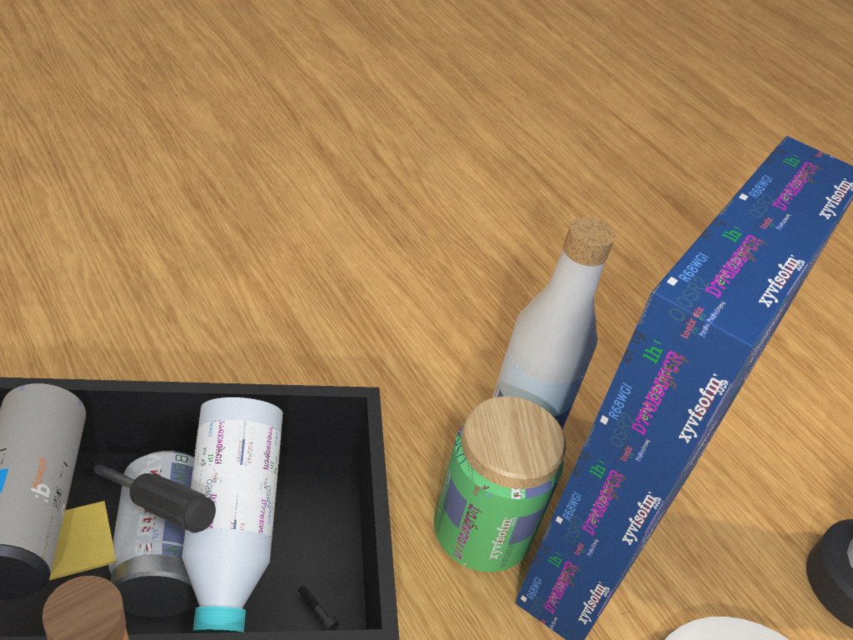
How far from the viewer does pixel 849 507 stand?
76.2 centimetres

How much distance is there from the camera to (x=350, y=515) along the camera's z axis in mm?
680

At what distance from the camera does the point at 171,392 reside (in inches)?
25.41

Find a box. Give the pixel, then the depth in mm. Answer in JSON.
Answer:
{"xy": [683, 379], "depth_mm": 457}

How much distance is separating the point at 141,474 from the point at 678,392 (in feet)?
1.171

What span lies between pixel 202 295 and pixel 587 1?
0.865 meters

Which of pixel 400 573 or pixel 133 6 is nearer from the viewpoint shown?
pixel 400 573

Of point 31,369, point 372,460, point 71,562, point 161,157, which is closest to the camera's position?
point 71,562

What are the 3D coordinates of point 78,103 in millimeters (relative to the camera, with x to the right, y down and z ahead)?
(-382, -238, 1005)

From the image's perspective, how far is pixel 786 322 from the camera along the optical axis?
922 millimetres

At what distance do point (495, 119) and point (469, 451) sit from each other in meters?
0.615

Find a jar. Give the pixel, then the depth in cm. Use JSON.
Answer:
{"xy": [499, 483], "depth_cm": 59.2}

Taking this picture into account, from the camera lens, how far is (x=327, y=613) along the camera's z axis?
24.47 inches

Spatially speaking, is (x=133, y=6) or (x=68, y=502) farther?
(x=133, y=6)

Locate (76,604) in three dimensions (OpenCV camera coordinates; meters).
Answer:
(-0.139, 0.113, 0.364)

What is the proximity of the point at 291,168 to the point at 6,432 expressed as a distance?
485 millimetres

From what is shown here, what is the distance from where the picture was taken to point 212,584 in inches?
21.47

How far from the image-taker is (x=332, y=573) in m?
0.643

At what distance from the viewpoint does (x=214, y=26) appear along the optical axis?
117.2cm
